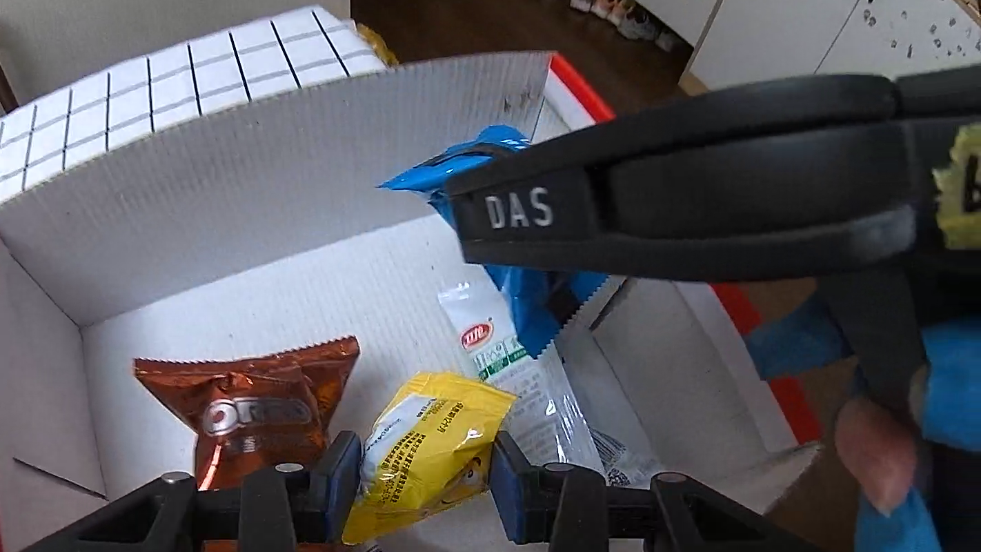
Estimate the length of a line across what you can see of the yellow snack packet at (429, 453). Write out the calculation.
Real span ≈ 4.4 cm
Edges: (405, 525), (456, 375)
Apparent span = √((456 - 405)² + (525 - 375)²) = 158 px
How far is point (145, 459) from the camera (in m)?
0.214
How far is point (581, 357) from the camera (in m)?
0.256
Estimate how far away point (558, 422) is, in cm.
19.5
